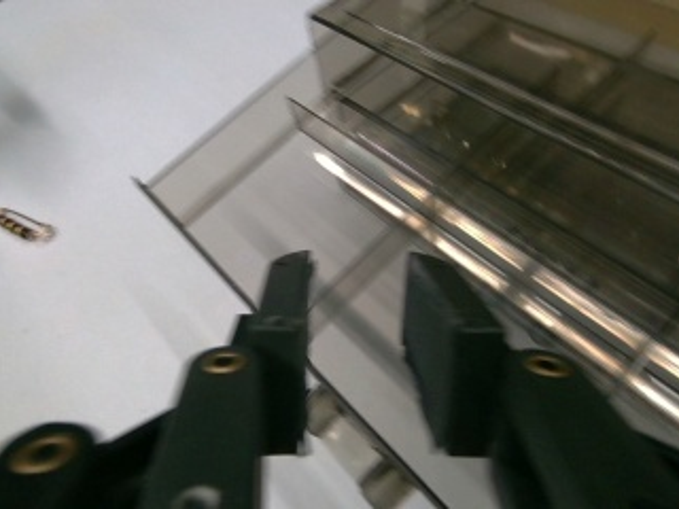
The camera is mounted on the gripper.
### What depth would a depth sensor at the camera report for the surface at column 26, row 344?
roughly 0.237 metres

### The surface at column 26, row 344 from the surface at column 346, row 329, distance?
roughly 0.173 metres

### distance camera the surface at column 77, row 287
roughly 0.252 metres

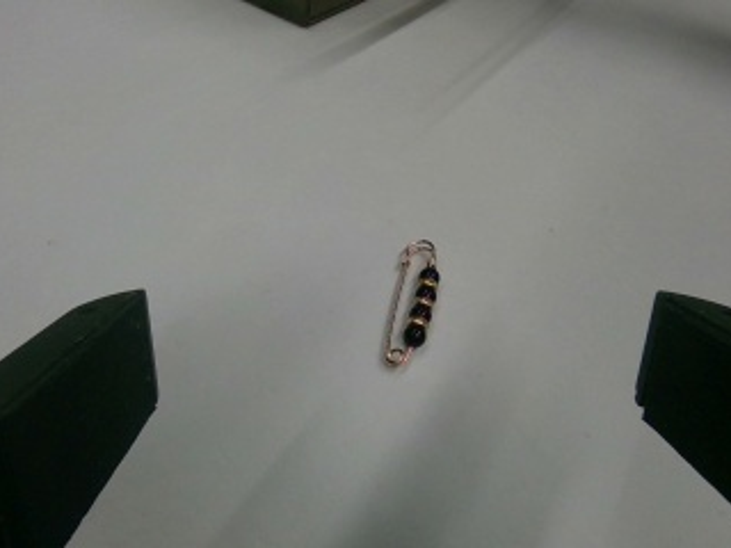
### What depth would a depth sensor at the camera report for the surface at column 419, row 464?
roughly 0.142 metres

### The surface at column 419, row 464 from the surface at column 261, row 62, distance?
roughly 0.220 metres

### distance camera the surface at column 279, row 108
roughly 0.241 metres

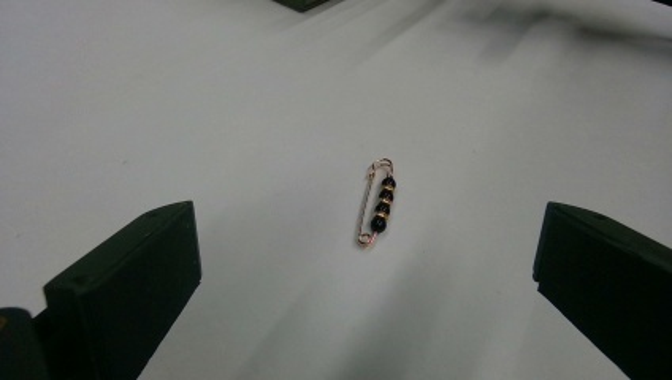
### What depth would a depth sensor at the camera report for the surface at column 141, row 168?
roughly 0.173 metres

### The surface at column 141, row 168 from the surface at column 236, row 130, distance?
roughly 0.053 metres

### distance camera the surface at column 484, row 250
roughly 0.167 metres

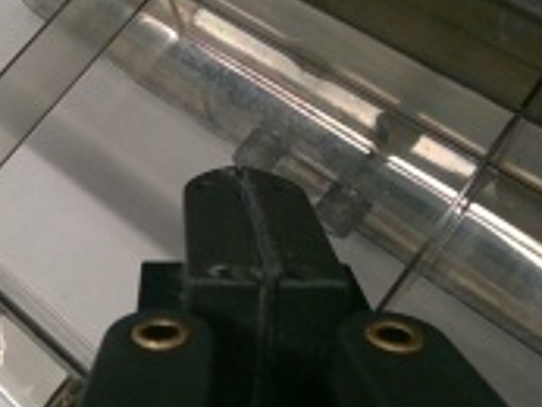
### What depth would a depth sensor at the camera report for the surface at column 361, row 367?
roughly 0.070 metres

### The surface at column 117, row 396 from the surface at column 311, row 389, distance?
roughly 0.027 metres

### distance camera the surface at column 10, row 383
roughly 0.175 metres

